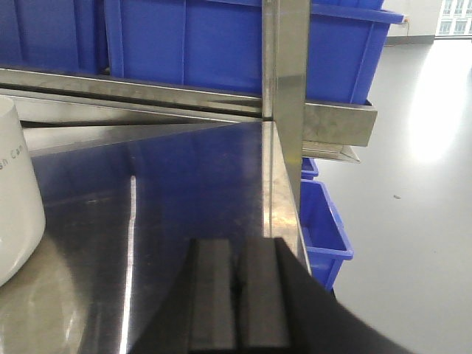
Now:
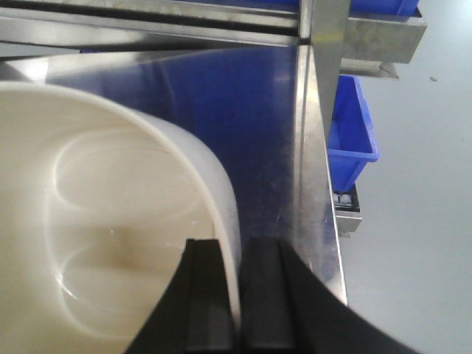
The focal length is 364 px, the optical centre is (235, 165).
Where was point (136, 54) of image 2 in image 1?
[107, 129]
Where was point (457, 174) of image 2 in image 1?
[436, 285]
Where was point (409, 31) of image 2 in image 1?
[363, 115]
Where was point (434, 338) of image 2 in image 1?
out of view
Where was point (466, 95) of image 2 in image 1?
[429, 210]
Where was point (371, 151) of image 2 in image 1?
[345, 249]
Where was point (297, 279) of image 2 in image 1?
on the gripper
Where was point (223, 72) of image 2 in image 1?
[192, 140]
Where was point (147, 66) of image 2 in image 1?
[116, 137]
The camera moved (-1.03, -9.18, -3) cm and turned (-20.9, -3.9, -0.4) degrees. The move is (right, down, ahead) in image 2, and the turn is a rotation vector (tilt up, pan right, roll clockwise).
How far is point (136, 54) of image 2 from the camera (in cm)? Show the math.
In image 1: (107, 129)
Lens distortion: small
Without the rotation = (107, 129) rotated by (20.9, 3.9, 0.4) degrees = (123, -15)
Parallax in y = -15 − 54 = -69 px
Pixels from centre = -15 − 165 = -180 px
Depth = (focal length × move down − pixels from centre × move ahead) ÷ parallax = (364 × (-9.18) − (-180) × (-3)) ÷ (-69) = (-3341.52 − 540) ÷ (-69) = -3881.52 ÷ (-69) = 56.3 cm
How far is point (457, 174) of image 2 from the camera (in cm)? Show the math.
In image 1: (436, 285)
Lens distortion: small
Without the rotation = (436, 285) rotated by (20.9, 3.9, 0.4) degrees = (458, 151)
Parallax in y = 151 − 174 = -23 px
Pixels from centre = 151 − 165 = -14 px
Depth = (focal length × move down − pixels from centre × move ahead) ÷ parallax = (364 × (-9.18) − (-14) × (-3)) ÷ (-23) = (-3341.52 − 42) ÷ (-23) = -3383.52 ÷ (-23) = 147.1 cm
